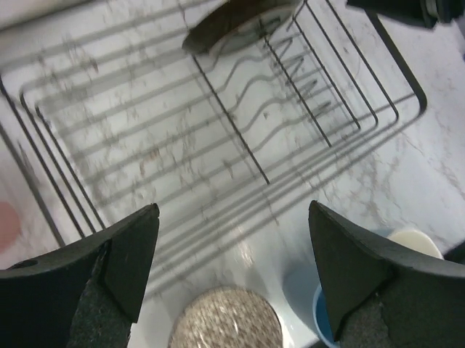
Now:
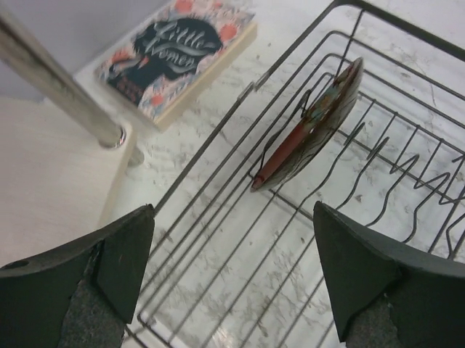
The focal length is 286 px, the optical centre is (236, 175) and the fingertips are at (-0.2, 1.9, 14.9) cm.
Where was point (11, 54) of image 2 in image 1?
out of view
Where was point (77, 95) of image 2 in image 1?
out of view
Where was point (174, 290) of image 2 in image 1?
[80, 107]
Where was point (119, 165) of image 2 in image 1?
out of view
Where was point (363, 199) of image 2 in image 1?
[269, 116]
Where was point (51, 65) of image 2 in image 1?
out of view
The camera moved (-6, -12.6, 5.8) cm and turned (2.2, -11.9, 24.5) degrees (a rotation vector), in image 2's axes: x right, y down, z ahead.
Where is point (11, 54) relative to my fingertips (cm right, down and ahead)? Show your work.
In image 1: out of view, so can't triangulate
Estimated depth ≈ 17.0 cm
Right of the camera ≈ -13.6 cm
Down from the camera ≈ -7.3 cm
From the fingertips = (right, down, depth) − fingertips = (-13.6, -7.3, 17.0) − (-0.2, 1.9, 14.9) = (-13.4, -9.2, 2.1) cm
Is that point where the fingertips would close? no
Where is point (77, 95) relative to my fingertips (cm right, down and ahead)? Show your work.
In image 1: out of view, so can't triangulate
Estimated depth ≈ 22.7 cm
Right of the camera ≈ -12.8 cm
Down from the camera ≈ -6.4 cm
From the fingertips = (right, down, depth) − fingertips = (-12.8, -6.4, 22.7) − (-0.2, 1.9, 14.9) = (-12.6, -8.3, 7.8) cm
Is that point where the fingertips would close? no
